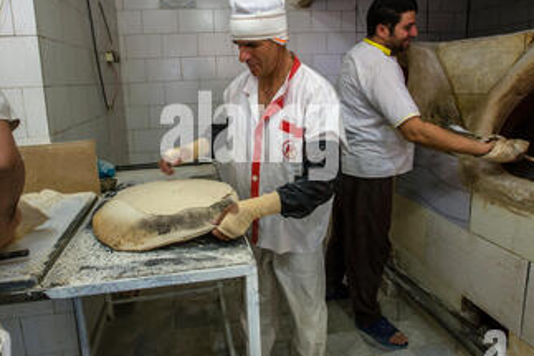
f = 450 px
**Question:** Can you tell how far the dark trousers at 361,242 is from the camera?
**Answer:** 2.48 meters

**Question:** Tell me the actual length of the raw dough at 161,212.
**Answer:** 0.49 meters

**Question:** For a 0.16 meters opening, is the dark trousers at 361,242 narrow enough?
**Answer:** no

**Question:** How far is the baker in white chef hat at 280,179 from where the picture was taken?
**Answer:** 1.82 meters

